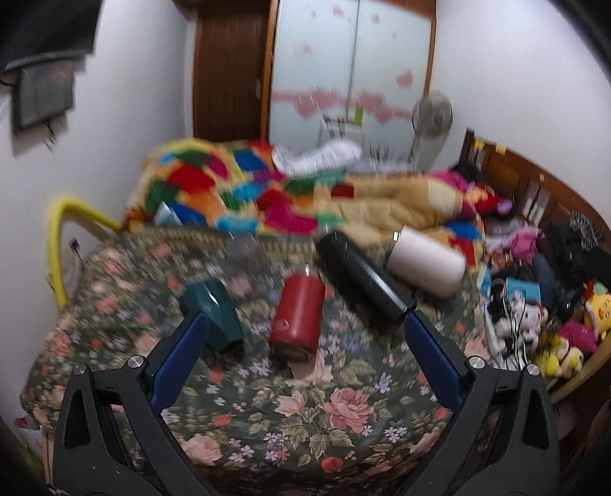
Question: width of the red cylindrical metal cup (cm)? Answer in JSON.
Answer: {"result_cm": 5.6}

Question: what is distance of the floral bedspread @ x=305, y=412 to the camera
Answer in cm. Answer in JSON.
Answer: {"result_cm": 22.0}

